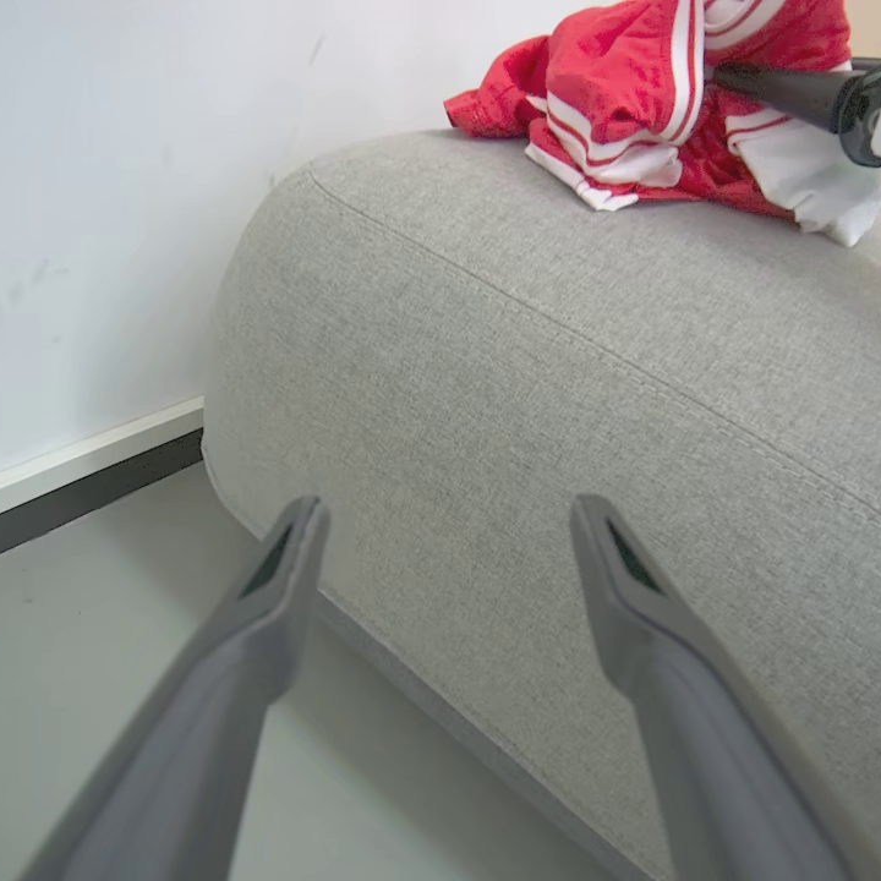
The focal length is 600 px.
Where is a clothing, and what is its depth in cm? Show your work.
Location: (643, 132)
Endpoints: (452, 122), (803, 122)
Apparent size = 803 − 452 = 351 px
Real size ≈ 18.6 cm
Distance from the camera = focal length × real size / apparent size = 600 × 18.6 / 351 = 31.8 cm
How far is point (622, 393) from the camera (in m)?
0.245
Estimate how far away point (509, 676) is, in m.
0.308
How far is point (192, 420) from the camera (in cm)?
54.5
